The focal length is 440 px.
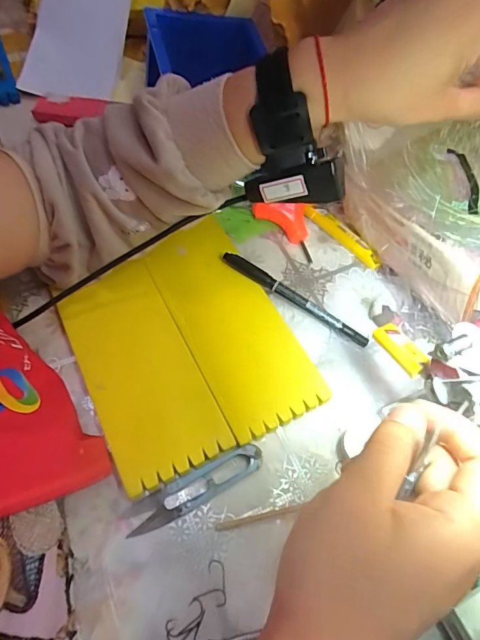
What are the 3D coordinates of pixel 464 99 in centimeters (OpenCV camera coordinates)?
(13.5, -13.3, 26.4)

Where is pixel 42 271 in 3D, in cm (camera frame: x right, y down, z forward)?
(-16.2, -4.0, 36.1)

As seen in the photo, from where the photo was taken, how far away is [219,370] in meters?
0.334

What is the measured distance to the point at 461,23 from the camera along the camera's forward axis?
227mm

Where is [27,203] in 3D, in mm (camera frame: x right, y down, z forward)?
(-153, -84, 317)

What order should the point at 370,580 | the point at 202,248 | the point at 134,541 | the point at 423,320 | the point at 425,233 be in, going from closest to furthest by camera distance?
the point at 370,580 → the point at 134,541 → the point at 425,233 → the point at 423,320 → the point at 202,248

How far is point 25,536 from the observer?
9.27 inches

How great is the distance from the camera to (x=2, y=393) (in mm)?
257

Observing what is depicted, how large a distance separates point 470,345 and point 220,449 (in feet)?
0.576

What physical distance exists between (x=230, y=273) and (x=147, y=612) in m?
0.255

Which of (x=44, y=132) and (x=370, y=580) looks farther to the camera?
(x=44, y=132)

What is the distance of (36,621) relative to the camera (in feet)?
0.743

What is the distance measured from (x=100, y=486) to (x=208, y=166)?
235 millimetres

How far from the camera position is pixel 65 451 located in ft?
0.840

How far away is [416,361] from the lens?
0.854 ft

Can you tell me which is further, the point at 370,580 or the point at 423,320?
the point at 423,320

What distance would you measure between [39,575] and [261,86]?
0.310 metres

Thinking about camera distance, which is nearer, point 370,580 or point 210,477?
point 370,580

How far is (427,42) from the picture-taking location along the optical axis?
0.779 feet

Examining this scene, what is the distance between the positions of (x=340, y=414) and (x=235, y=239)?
0.191 m

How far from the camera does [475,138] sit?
1.335 ft

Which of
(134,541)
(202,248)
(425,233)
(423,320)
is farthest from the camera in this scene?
(202,248)

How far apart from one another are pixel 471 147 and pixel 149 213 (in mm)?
300
